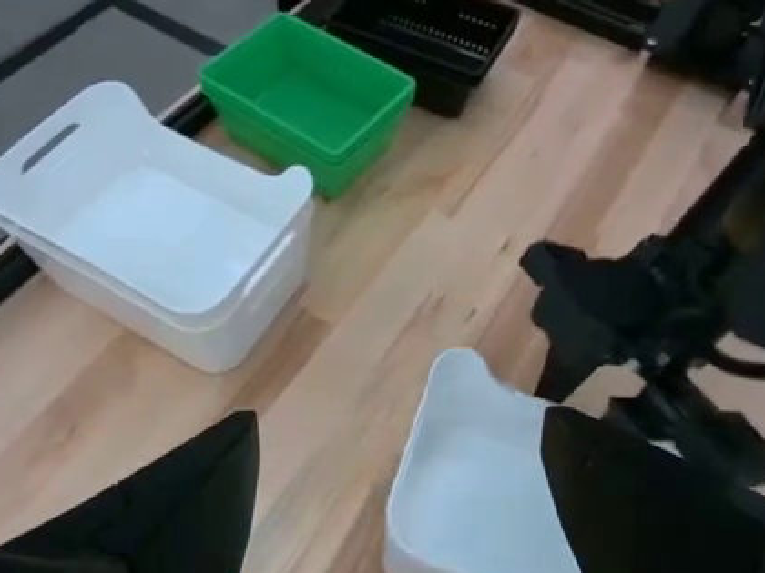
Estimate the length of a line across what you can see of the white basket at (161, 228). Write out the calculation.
Actual size ≈ 21.7 cm
Edge pixels: (25, 135), (292, 292)
Size in pixels = √((292 − 25)² + (292 − 135)²) = 310 px
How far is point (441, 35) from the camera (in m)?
0.601
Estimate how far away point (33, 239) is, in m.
0.391
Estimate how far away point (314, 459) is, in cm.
41.3
